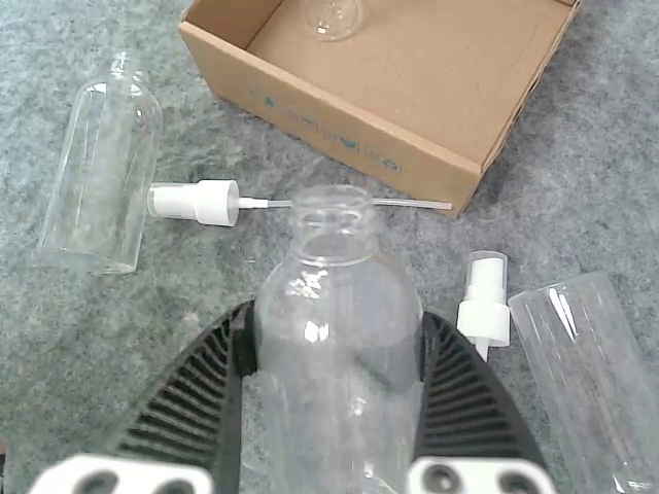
Question: Find which of point <290, 345> and point <631, 48> lies farther from the camera.
[1] point <290, 345> [2] point <631, 48>
Answer: [2] point <631, 48>

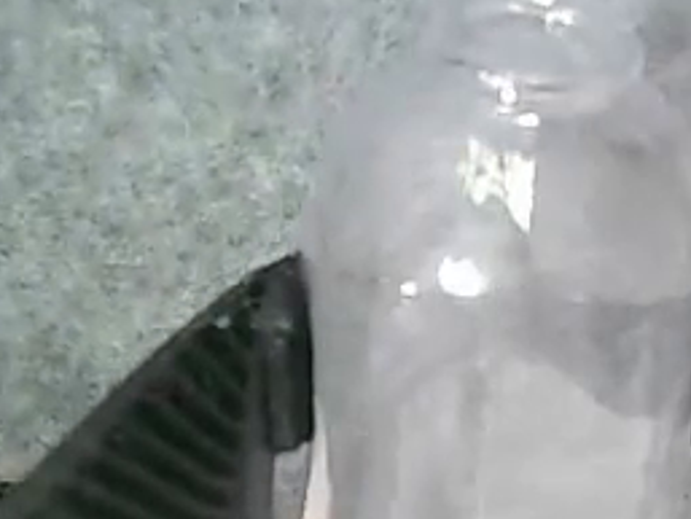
Question: Find which of point <73, 485> and point <219, 127> lies farther from the camera.
[1] point <219, 127> [2] point <73, 485>
Answer: [1] point <219, 127>

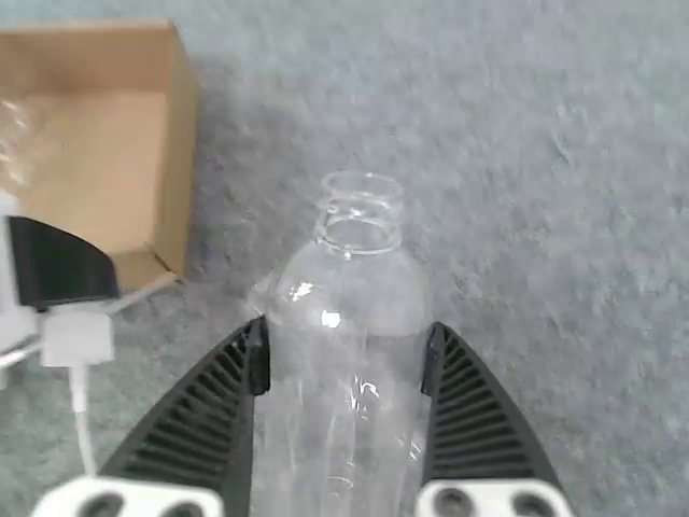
Question: Find which of point <410, 332> and point <15, 130> lies farther from the camera.
[1] point <410, 332> [2] point <15, 130>
Answer: [2] point <15, 130>

